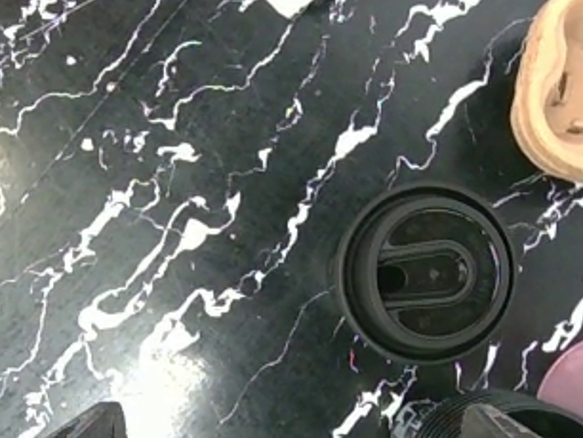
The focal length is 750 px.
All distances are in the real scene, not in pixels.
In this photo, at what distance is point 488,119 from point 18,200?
11.20 inches

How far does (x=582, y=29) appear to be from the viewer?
42.8 centimetres

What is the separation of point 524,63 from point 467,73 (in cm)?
5.6

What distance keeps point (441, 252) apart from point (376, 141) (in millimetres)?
127

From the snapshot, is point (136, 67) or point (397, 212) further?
point (136, 67)

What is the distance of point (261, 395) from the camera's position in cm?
44.0

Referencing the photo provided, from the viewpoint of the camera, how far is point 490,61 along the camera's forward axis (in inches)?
18.47

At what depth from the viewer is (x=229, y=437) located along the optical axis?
0.437 m

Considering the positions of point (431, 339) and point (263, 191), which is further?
point (263, 191)

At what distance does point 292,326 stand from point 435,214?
0.440 feet

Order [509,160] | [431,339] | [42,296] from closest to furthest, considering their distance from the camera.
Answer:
[431,339]
[42,296]
[509,160]

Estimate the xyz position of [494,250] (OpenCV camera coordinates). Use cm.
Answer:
(9.5, 1.5, 35.1)

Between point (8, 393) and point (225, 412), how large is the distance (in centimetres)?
12.7

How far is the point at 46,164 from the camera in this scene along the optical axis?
44.1 centimetres

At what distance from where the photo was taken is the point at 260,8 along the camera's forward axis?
0.459 m

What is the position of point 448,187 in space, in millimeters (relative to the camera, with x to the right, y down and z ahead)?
(75, -14, 362)

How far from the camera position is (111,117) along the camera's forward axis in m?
0.447

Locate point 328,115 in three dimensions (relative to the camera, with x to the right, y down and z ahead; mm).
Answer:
(22, -61, 458)

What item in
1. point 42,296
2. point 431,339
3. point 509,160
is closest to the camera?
point 431,339

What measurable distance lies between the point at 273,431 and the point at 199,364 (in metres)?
0.060

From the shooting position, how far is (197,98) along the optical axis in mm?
452

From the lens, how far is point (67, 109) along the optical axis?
44.5 centimetres
